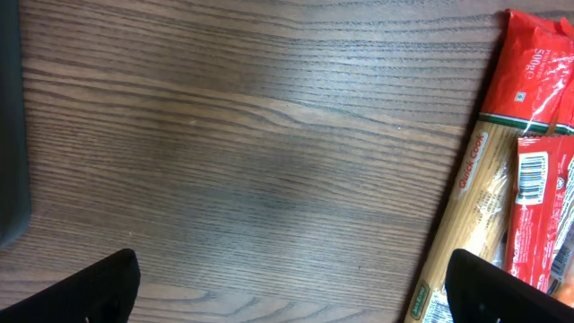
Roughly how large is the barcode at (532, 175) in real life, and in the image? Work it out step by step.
Actual size ≈ 3.2 cm
Edges: (530, 204), (534, 153)
Apparent size = √((534 − 530)² + (204 − 153)²) = 51 px
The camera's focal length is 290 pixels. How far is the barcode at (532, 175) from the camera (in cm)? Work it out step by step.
Depth = focal length × actual size / apparent size = 290 × 3.2 / 51 = 18.2 cm
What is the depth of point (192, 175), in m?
0.214
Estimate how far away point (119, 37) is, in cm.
18.8
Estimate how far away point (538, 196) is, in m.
0.178
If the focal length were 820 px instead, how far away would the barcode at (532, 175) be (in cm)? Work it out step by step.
Depth = focal length × actual size / apparent size = 820 × 3.2 / 51 = 51.5 cm
